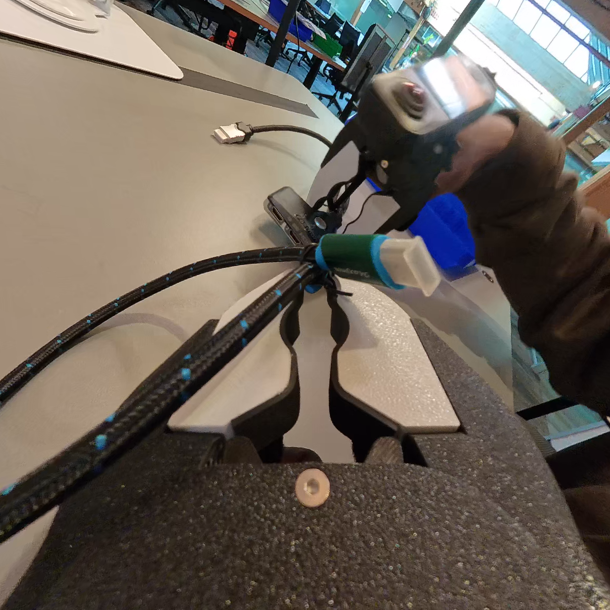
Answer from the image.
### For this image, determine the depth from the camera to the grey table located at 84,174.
8 inches.

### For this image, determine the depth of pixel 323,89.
179 inches.

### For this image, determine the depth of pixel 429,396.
3 inches.

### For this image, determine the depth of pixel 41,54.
10 inches.

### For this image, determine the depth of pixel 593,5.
143 inches.

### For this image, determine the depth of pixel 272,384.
3 inches.

